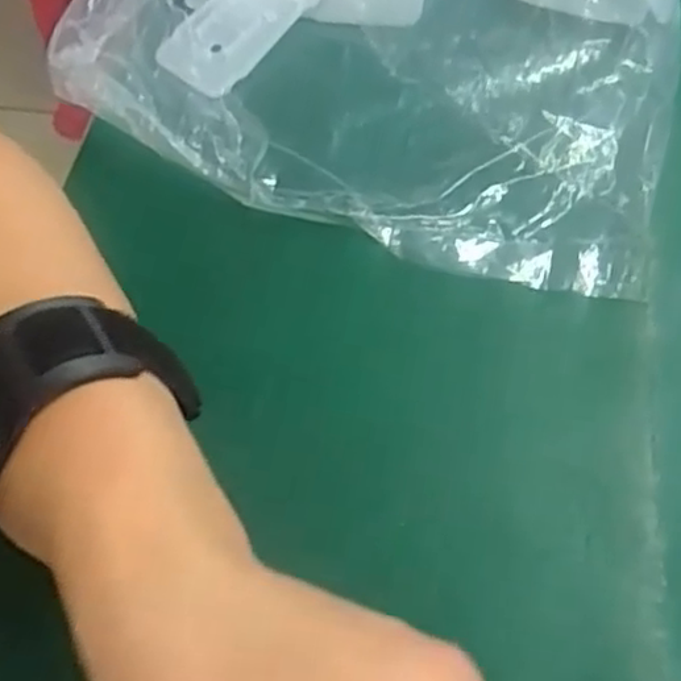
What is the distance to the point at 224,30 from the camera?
39.3 centimetres

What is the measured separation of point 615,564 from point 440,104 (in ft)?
0.698

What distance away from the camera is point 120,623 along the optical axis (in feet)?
0.642

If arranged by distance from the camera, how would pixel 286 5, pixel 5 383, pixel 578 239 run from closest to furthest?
pixel 5 383
pixel 578 239
pixel 286 5

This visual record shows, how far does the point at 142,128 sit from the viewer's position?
35.2cm

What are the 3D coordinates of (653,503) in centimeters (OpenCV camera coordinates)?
(10.9, 5.7, 28.8)

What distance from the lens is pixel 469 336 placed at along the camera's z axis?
1.102 ft

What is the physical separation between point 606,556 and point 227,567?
0.469 feet

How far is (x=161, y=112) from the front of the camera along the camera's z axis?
13.94 inches

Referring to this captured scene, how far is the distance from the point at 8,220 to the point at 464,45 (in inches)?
8.77

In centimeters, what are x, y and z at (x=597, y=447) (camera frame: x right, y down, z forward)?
(9.3, 3.8, 30.0)

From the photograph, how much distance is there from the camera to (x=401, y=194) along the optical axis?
1.154 ft

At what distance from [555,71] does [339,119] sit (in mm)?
107

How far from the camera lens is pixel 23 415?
236 millimetres

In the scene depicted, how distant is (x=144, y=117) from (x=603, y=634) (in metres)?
0.262

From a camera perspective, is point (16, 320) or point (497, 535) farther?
point (497, 535)

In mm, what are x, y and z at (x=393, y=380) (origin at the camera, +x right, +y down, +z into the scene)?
(22, 15, 345)

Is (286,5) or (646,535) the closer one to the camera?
(646,535)

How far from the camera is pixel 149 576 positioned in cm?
20.0

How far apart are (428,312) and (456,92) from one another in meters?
0.113

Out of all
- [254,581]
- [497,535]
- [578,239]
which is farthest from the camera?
[578,239]

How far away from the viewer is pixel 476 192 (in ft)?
1.151
